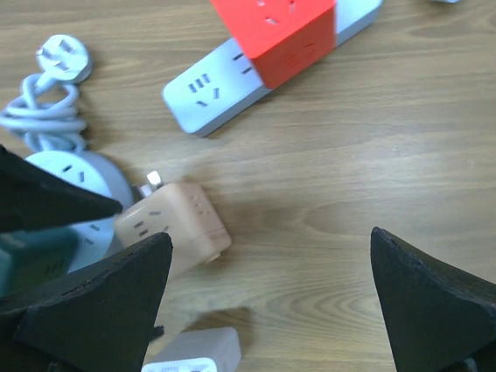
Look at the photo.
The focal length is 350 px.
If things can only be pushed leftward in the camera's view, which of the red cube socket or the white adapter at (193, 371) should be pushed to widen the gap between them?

the white adapter

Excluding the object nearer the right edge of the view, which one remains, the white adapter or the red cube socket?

the white adapter

